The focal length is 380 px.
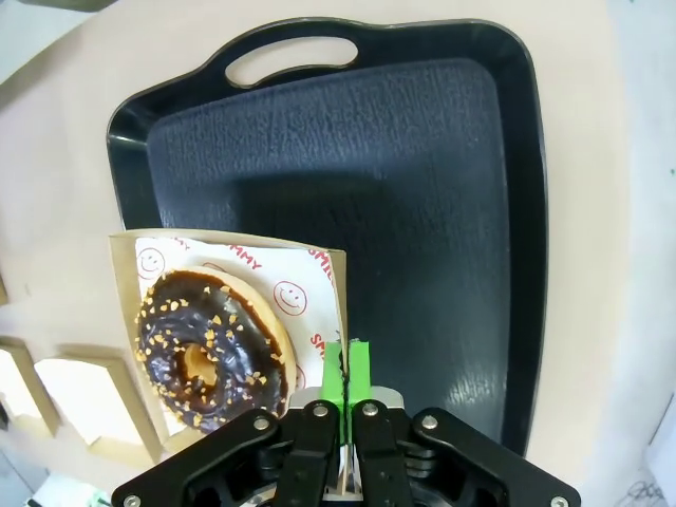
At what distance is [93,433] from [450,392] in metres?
0.427

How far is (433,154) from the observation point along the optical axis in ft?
0.746

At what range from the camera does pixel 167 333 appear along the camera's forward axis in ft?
0.506

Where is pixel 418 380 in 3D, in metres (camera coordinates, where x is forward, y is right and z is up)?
(0.278, 0.057, -0.090)

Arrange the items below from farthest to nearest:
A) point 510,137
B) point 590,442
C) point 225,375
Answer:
point 590,442, point 510,137, point 225,375

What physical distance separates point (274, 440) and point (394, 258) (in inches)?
6.89

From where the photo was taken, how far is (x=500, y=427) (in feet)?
0.926

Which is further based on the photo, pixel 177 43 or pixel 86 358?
pixel 86 358

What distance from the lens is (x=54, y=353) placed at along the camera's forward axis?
35.5cm

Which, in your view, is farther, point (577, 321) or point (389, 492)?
point (577, 321)

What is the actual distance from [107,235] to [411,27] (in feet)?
0.930

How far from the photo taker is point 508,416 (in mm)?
273

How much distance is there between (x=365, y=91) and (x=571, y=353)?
24.4 cm

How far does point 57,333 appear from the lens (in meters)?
0.341

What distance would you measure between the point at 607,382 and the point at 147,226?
0.395 meters

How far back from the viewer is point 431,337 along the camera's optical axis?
0.870 ft

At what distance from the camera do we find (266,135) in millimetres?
239

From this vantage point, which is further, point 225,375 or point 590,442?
point 590,442

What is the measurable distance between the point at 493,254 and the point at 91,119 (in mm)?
330

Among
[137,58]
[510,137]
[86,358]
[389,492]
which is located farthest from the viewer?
[86,358]

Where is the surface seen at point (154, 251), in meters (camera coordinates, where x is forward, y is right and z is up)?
(0.164, -0.088, 0.005)

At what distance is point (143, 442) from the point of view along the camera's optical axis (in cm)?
34.0

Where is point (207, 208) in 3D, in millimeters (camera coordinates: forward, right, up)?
(261, -97, 38)
